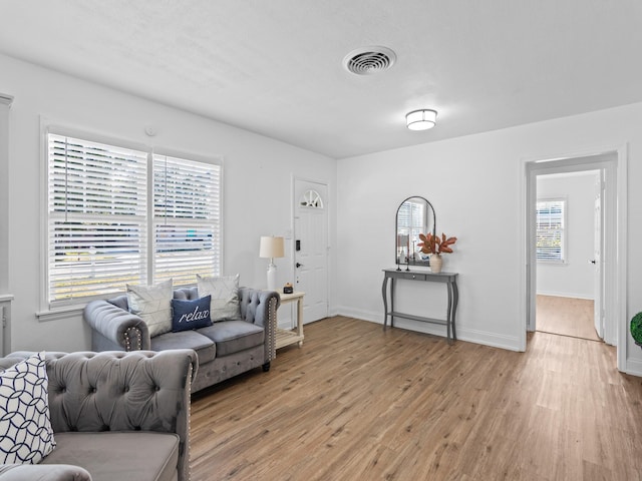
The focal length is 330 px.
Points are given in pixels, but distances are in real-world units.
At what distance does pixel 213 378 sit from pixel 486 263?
11.2 feet

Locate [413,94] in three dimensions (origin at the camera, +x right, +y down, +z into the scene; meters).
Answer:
(0.86, -1.35, 3.05)

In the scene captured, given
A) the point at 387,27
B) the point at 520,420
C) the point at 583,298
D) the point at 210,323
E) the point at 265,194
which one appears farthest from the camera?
the point at 583,298

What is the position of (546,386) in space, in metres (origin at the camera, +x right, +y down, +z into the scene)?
(2.05, 1.33, 2.99)

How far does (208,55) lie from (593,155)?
13.0 feet

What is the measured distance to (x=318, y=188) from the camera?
5.29 m

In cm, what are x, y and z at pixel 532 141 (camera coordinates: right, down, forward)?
(245, -115, 382)

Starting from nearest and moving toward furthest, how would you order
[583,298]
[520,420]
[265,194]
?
[520,420], [265,194], [583,298]

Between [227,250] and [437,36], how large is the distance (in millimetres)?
2987

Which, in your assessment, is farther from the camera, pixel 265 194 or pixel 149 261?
pixel 265 194

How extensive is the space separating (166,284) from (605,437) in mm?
3590

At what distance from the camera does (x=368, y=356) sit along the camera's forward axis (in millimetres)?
3721

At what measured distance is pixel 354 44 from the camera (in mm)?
2242

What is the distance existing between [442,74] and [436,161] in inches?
79.2

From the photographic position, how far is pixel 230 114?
11.8 ft

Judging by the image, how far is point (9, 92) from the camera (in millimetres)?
2467

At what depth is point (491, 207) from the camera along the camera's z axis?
412cm

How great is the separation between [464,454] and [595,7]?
2.76 m

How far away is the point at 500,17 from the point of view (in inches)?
77.2

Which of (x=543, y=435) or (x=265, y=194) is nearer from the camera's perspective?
(x=543, y=435)

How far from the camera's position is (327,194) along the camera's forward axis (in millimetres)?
5441

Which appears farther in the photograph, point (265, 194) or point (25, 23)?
point (265, 194)

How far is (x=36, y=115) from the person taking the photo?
8.46ft
